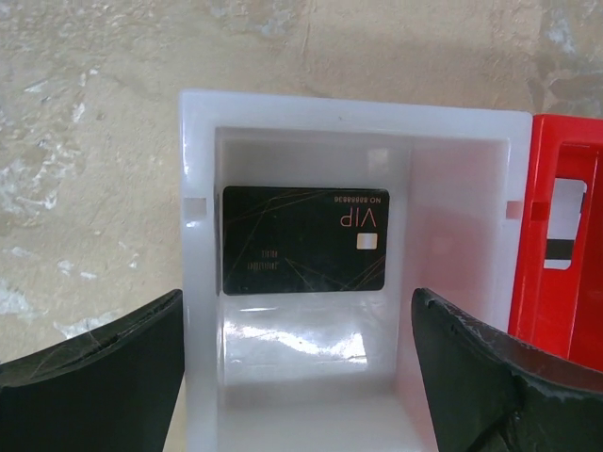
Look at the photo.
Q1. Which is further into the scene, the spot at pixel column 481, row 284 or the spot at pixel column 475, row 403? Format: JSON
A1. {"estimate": "spot at pixel column 481, row 284"}

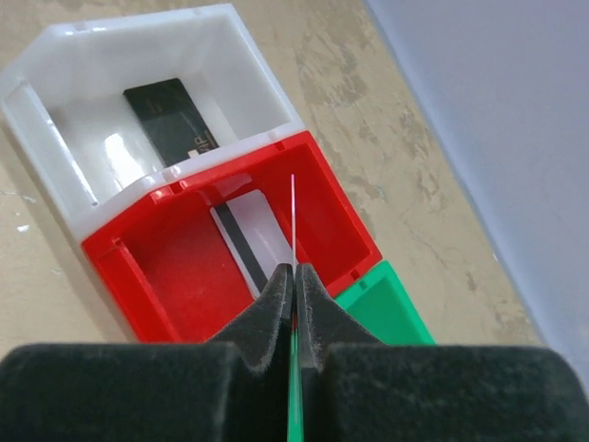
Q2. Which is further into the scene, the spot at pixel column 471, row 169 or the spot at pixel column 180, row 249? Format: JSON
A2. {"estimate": "spot at pixel column 471, row 169"}

